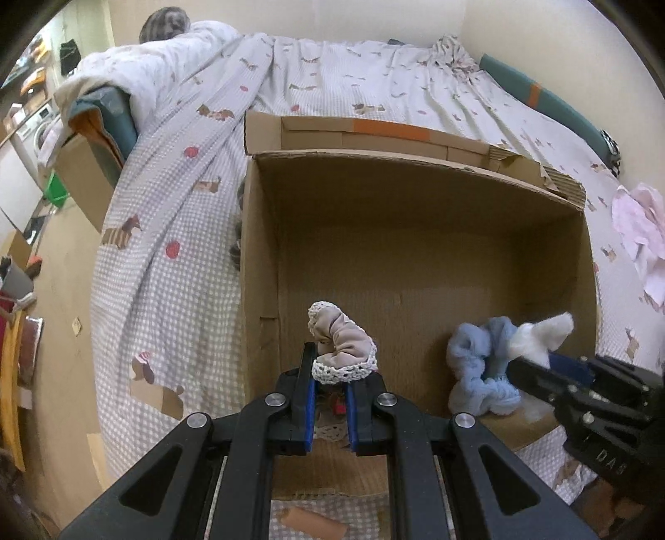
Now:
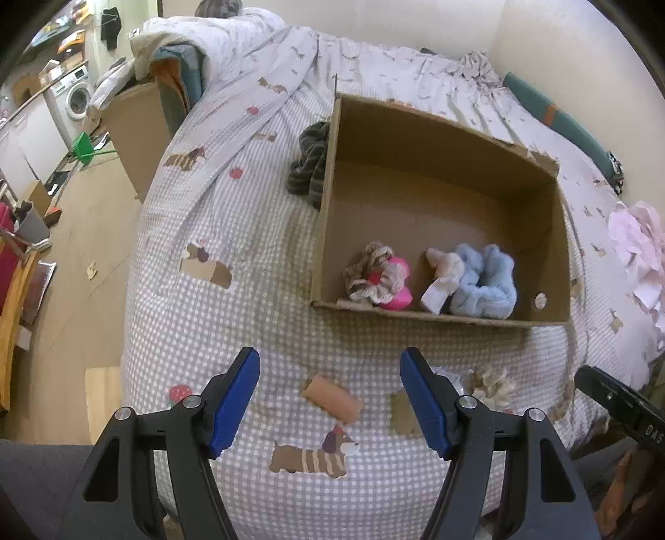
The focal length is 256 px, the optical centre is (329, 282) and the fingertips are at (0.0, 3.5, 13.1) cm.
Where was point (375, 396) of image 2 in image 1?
[360, 517]
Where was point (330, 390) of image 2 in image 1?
[310, 520]
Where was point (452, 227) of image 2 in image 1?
[446, 296]
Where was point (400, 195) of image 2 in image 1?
[378, 267]
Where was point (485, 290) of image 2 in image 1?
[493, 386]
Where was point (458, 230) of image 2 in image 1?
[453, 298]
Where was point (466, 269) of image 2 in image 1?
[471, 361]
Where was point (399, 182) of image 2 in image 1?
[375, 245]
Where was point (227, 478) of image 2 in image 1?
out of view
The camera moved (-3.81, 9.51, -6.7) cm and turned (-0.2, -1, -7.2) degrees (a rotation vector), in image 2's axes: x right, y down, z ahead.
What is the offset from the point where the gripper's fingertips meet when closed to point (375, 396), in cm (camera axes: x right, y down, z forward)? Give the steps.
Match in image 1: (360, 517)
Lens distortion: too large to triangulate
Depth by eye: about 21.2 cm
Right of the camera: about 4.2 cm
Down from the camera: about 10.2 cm
From the fingertips = (right, down, depth) - fingertips = (4.2, 10.2, 21.2) - (0.0, 3.5, 13.1) = (4.2, 6.7, 8.1) cm
If I closed now, would that point be between the fingertips? no
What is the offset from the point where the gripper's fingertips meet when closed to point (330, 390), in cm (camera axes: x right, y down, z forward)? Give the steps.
Match in image 1: (310, 520)
Lens distortion: too large to triangulate
Depth by eye: about 20.8 cm
Right of the camera: about 0.0 cm
Down from the camera: about 9.4 cm
From the fingertips = (right, down, depth) - fingertips = (0.0, 9.4, 20.8) - (0.0, 3.5, 13.1) = (0.0, 5.9, 7.7) cm
If I closed now, would that point be between the fingertips? no
